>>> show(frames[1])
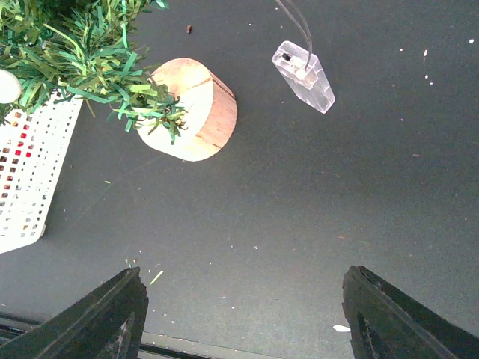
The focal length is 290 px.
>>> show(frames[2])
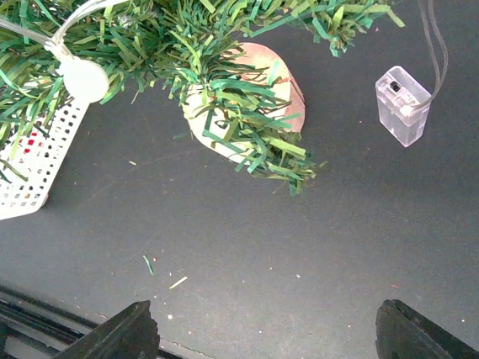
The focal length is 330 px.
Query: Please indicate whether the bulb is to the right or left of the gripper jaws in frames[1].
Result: left
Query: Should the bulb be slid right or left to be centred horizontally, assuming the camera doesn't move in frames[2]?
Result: right
